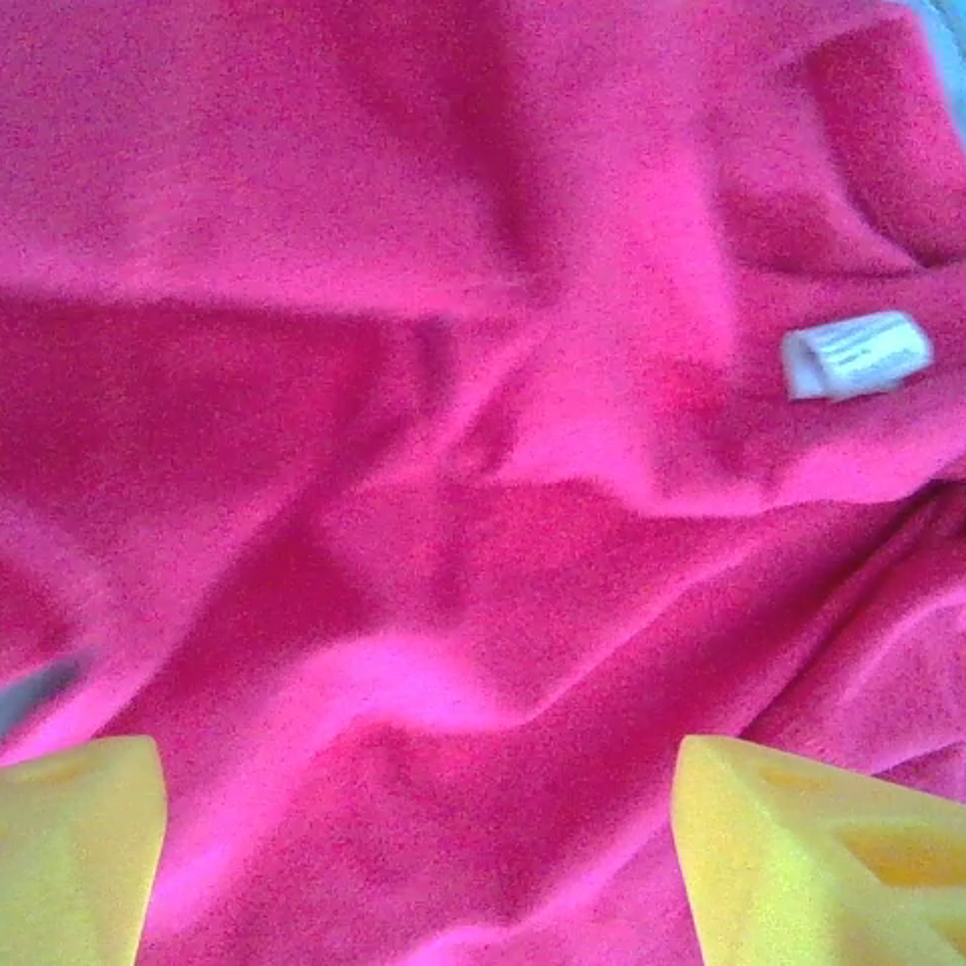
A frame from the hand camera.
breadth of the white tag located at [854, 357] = 17 mm
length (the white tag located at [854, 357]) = 35 mm
